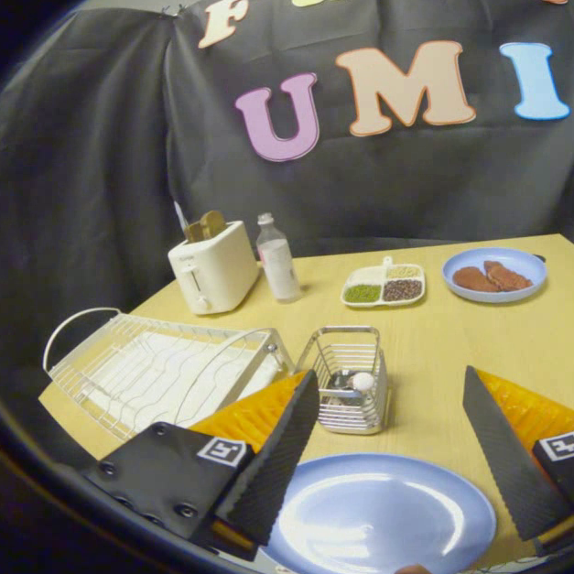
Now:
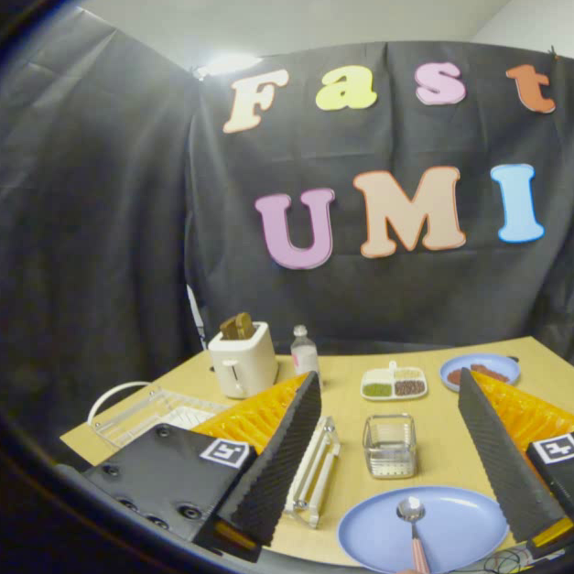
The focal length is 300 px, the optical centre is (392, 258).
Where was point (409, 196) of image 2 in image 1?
[403, 69]
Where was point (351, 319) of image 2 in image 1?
[347, 214]
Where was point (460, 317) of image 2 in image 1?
[474, 208]
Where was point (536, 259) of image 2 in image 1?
[561, 141]
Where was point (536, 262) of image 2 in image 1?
[562, 145]
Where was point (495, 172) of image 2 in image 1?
[505, 48]
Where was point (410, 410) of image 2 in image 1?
[396, 323]
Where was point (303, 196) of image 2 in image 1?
[283, 84]
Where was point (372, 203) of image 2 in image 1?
[359, 79]
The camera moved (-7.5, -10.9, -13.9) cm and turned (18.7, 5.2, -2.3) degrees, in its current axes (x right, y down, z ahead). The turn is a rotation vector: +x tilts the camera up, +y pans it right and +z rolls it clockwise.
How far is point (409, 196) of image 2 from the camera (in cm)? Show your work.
In image 1: (403, 69)
Lens distortion: too large to triangulate
Depth ≈ 96.9 cm
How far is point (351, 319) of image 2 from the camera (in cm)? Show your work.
In image 1: (347, 214)
Lens distortion: too large to triangulate
Depth ≈ 99.4 cm
